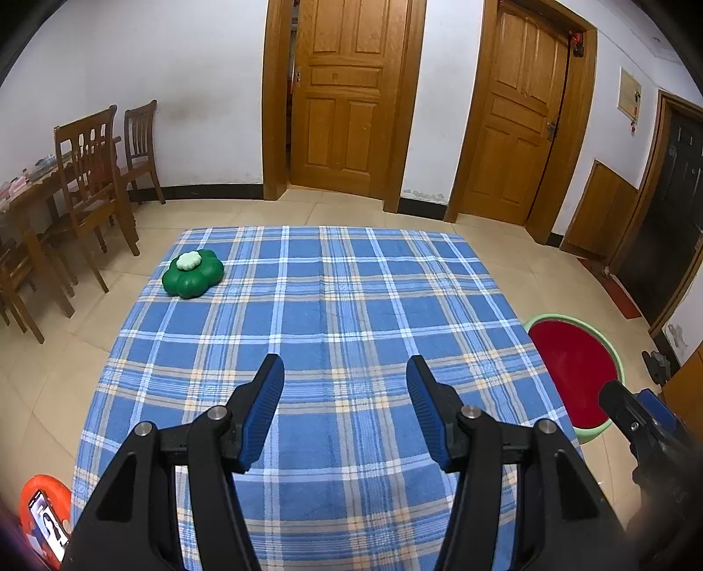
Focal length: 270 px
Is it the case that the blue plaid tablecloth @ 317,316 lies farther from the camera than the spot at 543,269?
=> Nope
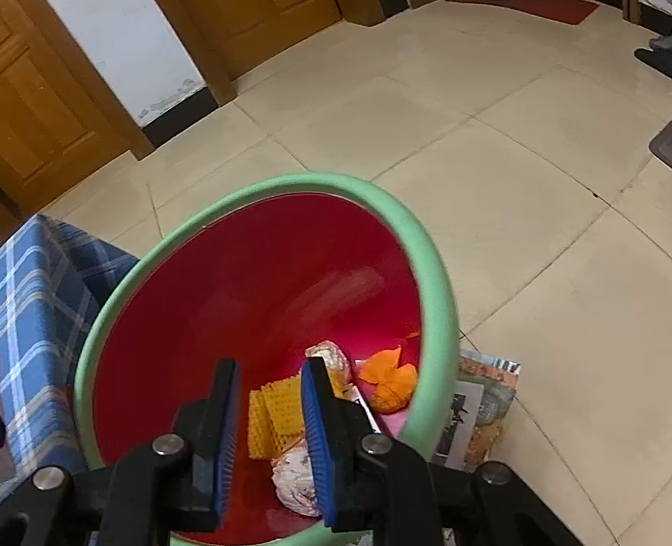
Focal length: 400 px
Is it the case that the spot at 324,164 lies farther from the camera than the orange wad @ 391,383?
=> Yep
